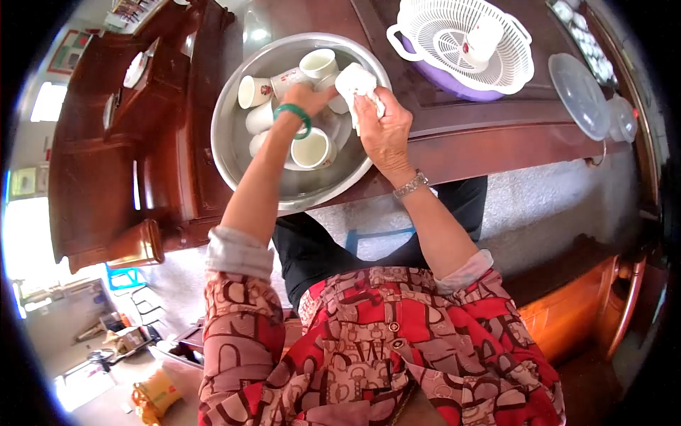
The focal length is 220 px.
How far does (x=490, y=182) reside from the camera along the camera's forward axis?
82.0 cm

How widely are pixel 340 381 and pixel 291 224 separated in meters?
0.416

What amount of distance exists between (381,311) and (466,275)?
0.389ft

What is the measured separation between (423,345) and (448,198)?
366mm

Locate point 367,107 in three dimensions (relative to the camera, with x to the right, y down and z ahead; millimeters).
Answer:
(32, -130, 247)

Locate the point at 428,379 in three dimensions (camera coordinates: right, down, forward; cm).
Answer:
(7.3, 13.9, 13.2)

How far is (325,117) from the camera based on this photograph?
400 mm

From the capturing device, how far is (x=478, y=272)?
0.234m

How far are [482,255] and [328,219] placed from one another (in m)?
0.782

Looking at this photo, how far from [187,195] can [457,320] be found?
951 millimetres

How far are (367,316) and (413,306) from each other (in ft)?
0.186

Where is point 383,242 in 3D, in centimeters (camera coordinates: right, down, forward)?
(18.2, 13.1, 94.1)

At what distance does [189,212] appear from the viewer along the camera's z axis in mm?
729

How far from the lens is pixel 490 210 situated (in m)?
0.827

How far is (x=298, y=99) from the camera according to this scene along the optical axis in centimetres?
29.6

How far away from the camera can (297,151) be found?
14.05 inches

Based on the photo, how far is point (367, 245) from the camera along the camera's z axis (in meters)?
0.962

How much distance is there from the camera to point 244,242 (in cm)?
21.4
